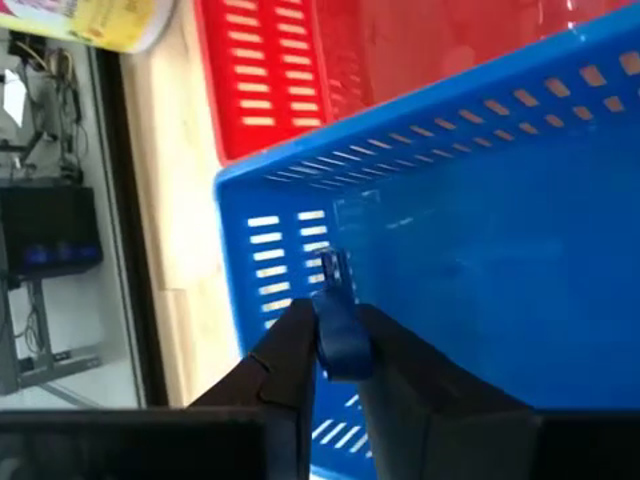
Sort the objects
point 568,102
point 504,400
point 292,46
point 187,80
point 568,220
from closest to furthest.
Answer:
point 504,400
point 568,102
point 568,220
point 292,46
point 187,80

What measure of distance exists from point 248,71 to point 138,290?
0.725 feet

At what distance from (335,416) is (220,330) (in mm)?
125

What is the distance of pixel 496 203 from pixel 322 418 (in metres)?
0.104

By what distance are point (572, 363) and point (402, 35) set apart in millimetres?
132

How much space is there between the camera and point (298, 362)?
0.239ft

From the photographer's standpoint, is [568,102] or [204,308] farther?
[204,308]

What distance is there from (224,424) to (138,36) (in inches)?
12.03

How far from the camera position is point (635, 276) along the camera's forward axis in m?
0.131

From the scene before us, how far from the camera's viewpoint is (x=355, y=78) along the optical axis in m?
0.185

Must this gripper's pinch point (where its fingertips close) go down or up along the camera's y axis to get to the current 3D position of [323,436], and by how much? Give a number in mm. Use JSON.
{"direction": "down", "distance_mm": 55}

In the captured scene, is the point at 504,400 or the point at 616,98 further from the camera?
the point at 616,98

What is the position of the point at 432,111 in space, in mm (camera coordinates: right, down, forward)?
(29, -33, 113)

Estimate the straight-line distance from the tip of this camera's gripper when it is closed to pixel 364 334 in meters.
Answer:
0.024

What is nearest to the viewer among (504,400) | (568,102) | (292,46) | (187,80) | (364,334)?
(504,400)

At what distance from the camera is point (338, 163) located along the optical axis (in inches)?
5.97

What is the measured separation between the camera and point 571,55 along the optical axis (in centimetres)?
9.3

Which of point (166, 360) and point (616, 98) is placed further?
point (166, 360)

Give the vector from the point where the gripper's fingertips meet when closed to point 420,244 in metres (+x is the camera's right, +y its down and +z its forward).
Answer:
(0.036, -0.018, 0.066)

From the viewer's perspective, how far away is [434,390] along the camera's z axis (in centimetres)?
6.5

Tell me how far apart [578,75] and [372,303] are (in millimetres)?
117

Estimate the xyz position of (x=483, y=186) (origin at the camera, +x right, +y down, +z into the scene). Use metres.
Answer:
(0.058, -0.019, 0.157)

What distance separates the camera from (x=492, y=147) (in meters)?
0.150

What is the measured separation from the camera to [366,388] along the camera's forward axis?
9.0 centimetres

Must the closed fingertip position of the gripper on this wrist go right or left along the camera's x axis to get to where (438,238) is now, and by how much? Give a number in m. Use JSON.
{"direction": "right", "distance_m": 0.042}

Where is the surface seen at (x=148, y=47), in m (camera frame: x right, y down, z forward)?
(-0.123, -0.137, 0.301)

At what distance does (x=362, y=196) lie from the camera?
19.1 cm
